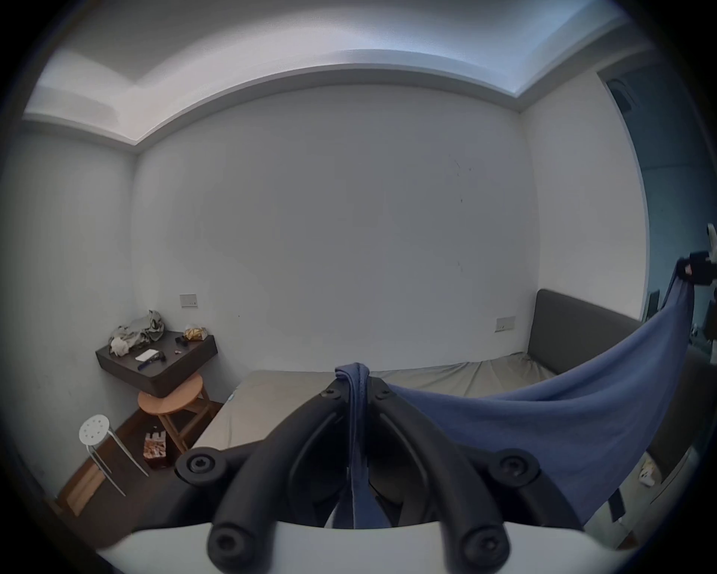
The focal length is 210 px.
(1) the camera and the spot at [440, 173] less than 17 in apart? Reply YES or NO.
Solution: NO
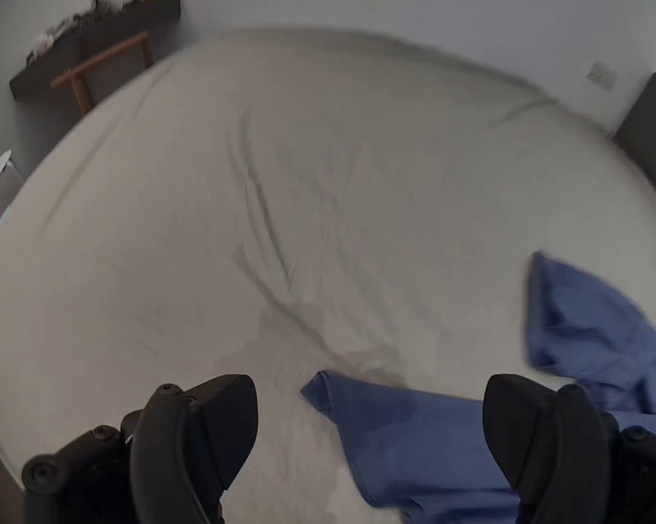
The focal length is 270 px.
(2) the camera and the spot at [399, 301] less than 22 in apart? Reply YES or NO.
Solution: YES
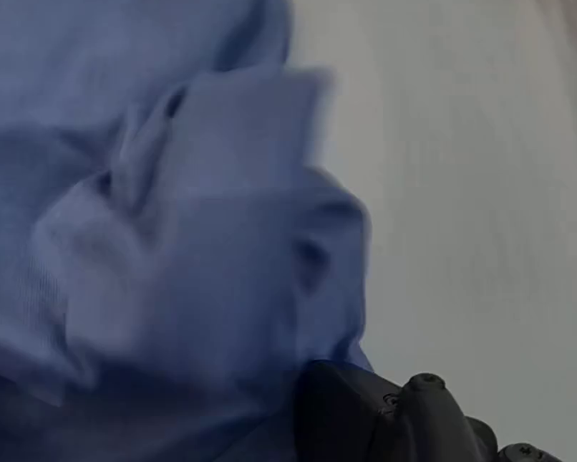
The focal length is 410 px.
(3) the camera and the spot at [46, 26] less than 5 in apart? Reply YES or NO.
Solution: NO
